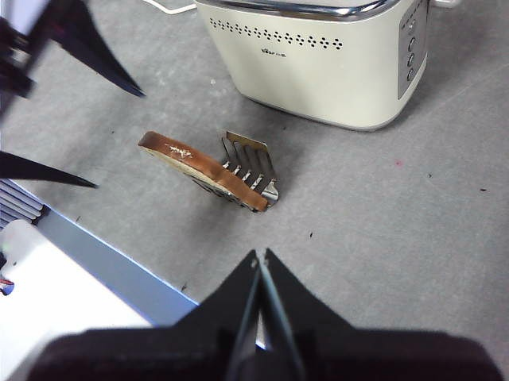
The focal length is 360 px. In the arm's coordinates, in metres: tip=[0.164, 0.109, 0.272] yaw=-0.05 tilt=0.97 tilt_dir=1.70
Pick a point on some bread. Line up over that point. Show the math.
Bread: pixel (186, 159)
Where the gripper would land: (330, 370)
Gap right in the picture ≈ -0.093 m
Gap up in the picture ≈ 0.148 m
Picture right, in the arm's axes = (cos(yaw), sin(yaw)) = (cos(-0.05), sin(-0.05)) = (0.999, -0.050)
Picture up, in the arm's axes = (-sin(yaw), cos(yaw)) = (0.050, 0.999)
Move = gap right · picture right + gap up · picture up = -0.093 · (0.999, -0.050) + 0.148 · (0.050, 0.999) = (-0.086, 0.153) m
Goal = tip + move = (0.164, 0.109) + (-0.086, 0.153) = (0.078, 0.262) m
Length of the move = √((-0.086)² + 0.153²) = 0.176 m
Lined up before moving (within 0.02 m)? 0.176 ≥ 0.02, so no
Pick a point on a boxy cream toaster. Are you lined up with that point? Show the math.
Boxy cream toaster: pixel (342, 63)
Where the gripper would land: (330, 370)
Gap right in the picture ≈ 0.049 m
Gap up in the picture ≈ 0.257 m
Picture right, in the arm's axes = (cos(yaw), sin(yaw)) = (cos(-0.05), sin(-0.05)) = (0.999, -0.050)
Picture up, in the arm's axes = (-sin(yaw), cos(yaw)) = (0.050, 0.999)
Move = gap right · picture right + gap up · picture up = 0.049 · (0.999, -0.050) + 0.257 · (0.050, 0.999) = (0.062, 0.254) m
Goal = tip + move = (0.164, 0.109) + (0.062, 0.254) = (0.226, 0.363) m
Length of the move = √(0.062² + 0.254²) = 0.261 m
Lined up (within 0.02 m)? 0.261 ≥ 0.02, so no
